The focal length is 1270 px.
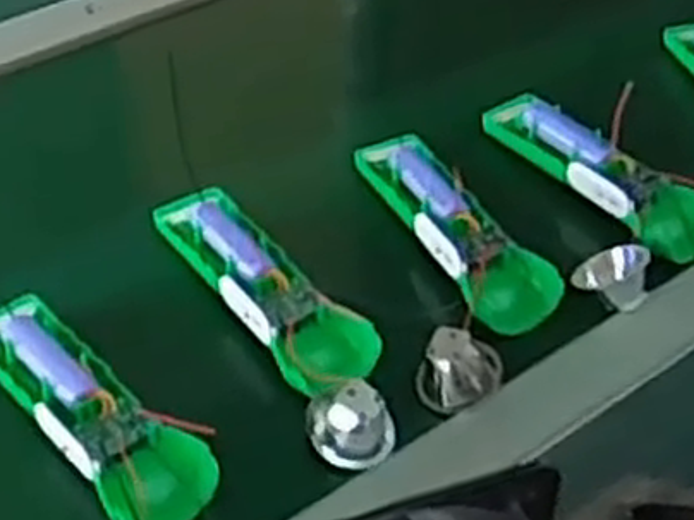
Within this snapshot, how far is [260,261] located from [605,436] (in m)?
0.262

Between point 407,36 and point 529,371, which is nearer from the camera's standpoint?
point 529,371

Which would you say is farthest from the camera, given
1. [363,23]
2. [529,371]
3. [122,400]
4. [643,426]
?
[363,23]

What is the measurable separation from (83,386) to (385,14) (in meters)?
0.436

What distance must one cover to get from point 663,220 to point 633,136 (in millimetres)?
172

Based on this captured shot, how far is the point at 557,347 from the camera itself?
2.165 ft

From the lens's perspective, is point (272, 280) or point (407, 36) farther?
point (407, 36)

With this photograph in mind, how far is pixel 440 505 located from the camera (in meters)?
0.439

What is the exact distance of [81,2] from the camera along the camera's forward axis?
32.62 inches

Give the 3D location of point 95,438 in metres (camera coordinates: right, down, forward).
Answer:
(-0.113, 0.080, 0.581)

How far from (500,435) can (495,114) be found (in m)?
0.199

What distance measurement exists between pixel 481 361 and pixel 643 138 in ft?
0.874

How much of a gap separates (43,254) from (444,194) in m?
0.276

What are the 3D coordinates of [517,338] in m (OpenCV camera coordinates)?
(0.089, 0.041, 0.659)

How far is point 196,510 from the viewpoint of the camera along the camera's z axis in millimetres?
563

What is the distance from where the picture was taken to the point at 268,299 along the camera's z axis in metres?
0.640

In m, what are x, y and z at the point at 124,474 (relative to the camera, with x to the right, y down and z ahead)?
(-0.098, 0.095, 0.570)

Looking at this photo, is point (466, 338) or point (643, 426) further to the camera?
point (643, 426)

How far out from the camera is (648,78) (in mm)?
805

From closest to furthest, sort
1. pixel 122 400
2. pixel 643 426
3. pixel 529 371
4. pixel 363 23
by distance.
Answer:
pixel 122 400 < pixel 529 371 < pixel 643 426 < pixel 363 23

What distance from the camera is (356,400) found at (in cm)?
59.3

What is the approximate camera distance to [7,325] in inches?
24.77

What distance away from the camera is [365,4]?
93.2 cm
